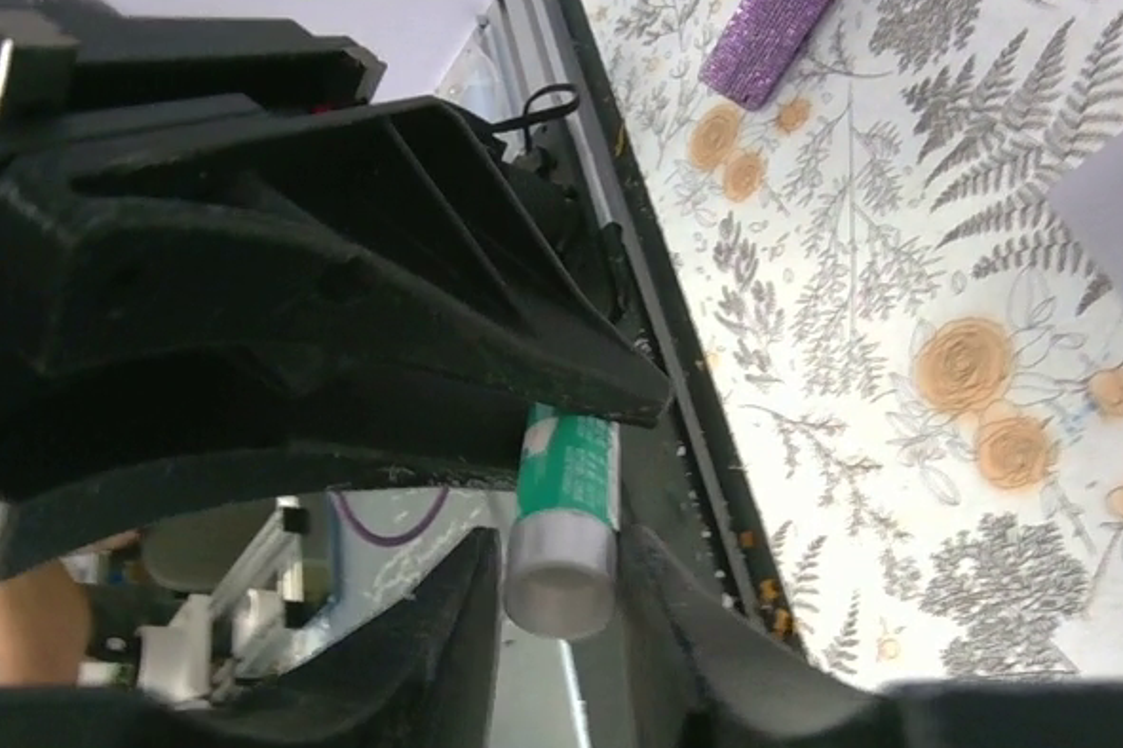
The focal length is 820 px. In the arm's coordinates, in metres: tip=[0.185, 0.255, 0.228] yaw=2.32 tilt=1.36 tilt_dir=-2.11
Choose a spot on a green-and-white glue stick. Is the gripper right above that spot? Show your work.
Green-and-white glue stick: pixel (563, 536)
Going straight down, the gripper lands at: (1081, 623)
Error right in the picture: about 0.010 m (measured in the arm's xy plane; from this camera angle, the point appears left of the landing spot)
Error up in the picture: about -0.002 m
Picture right, in the arm's axes = (cos(yaw), sin(yaw)) = (cos(2.32), sin(2.32)) = (-0.681, 0.732)
Picture up, in the arm's axes = (-sin(yaw), cos(yaw)) = (-0.732, -0.681)
Move = error right * picture right + error up * picture up = 0.010 * (-0.681, 0.732) + (-0.002) * (-0.732, -0.681) = (-0.005, 0.009) m
Target = tip + move = (0.185, 0.255) + (-0.005, 0.009) = (0.180, 0.264) m
Length of the move = sqrt((-0.005)^2 + 0.009^2) = 0.010 m
Lined up (within 0.02 m)? 0.010 < 0.02, so yes
